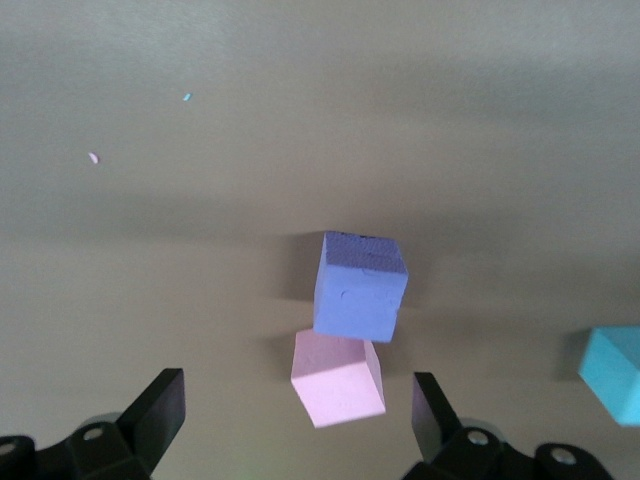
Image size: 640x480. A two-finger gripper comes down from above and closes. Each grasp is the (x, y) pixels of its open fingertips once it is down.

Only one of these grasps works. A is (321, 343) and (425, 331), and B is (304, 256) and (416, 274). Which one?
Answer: B

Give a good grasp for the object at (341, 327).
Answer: [[306, 276], [407, 289]]

